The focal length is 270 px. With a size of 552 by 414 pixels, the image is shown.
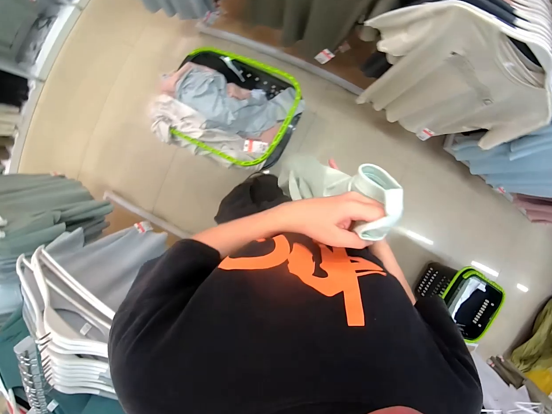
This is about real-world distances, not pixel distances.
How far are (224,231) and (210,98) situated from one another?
26.82 inches

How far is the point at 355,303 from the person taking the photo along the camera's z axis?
25.2cm

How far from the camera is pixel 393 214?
10.76 inches

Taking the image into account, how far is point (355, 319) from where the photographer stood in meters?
0.231

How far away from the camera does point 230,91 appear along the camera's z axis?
949 mm

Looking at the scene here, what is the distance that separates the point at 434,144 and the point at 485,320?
117.7 centimetres

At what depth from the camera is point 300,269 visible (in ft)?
0.919

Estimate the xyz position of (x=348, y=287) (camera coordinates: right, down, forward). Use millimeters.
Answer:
(76, 85, 272)

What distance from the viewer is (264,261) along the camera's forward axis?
0.905 feet

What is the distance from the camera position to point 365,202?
293 millimetres

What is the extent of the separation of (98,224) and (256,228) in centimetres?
92.6

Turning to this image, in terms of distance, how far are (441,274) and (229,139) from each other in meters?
1.314

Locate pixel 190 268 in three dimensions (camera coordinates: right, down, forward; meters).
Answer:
(-0.092, 0.066, 0.279)

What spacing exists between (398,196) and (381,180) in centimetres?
5.9

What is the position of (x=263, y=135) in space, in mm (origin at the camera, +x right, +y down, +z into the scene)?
(-52, -285, 1070)

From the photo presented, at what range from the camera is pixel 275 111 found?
106.9 centimetres

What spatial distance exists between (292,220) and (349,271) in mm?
90

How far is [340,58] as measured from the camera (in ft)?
3.811
